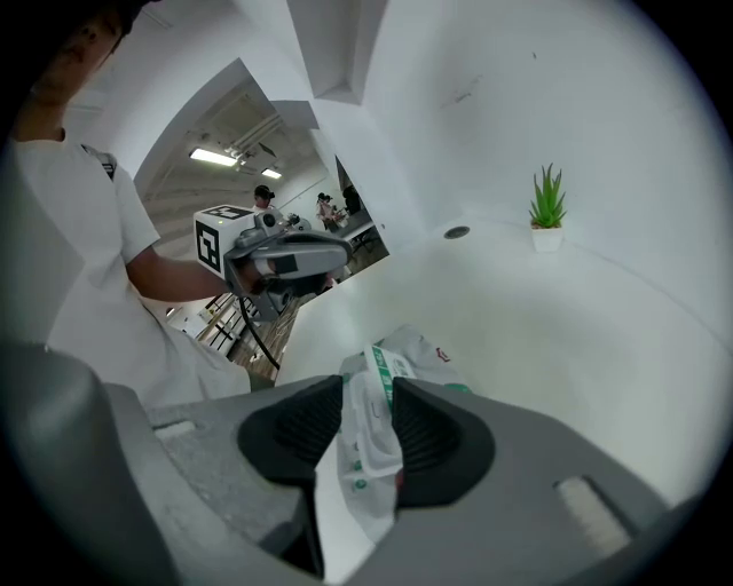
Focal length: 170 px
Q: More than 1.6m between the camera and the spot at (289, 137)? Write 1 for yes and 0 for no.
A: 1
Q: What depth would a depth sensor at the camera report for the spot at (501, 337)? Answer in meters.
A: 0.173m
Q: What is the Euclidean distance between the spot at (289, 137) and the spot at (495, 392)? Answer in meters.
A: 5.285m
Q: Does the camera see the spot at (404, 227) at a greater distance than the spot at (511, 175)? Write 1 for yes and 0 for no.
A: 1
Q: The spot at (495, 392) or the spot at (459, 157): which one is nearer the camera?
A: the spot at (495, 392)
